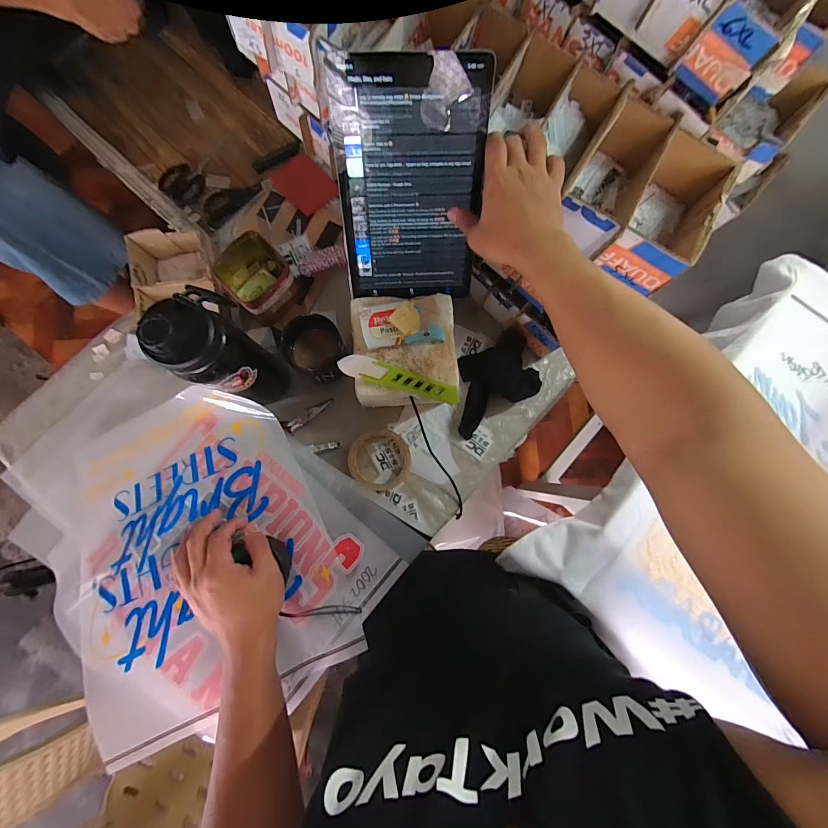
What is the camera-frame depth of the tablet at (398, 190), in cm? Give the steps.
Edge pixels: (409, 51), (409, 298)
True size across the view ≈ 28.8 cm
Size in the image = 298 - 51 = 247 px
Focal length ≈ 370 px
Depth = focal length × true size / size in the image = 370 × 28.8 / 247 = 43.1 cm
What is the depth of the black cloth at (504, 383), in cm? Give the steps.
Edge pixels: (457, 429), (540, 378)
True size across the view ≈ 15.2 cm
Size in the image = √((540 - 457)² + (429 - 378)²) = 97 px
Depth = focal length × true size / size in the image = 370 × 15.2 / 97 = 58.0 cm
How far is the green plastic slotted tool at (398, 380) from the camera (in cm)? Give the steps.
Edge pixels: (339, 360), (459, 399)
True size across the view ≈ 16.3 cm
Size in the image = √((459 - 339)² + (399 - 360)²) = 126 px
Depth = focal length × true size / size in the image = 370 × 16.3 / 126 = 47.9 cm
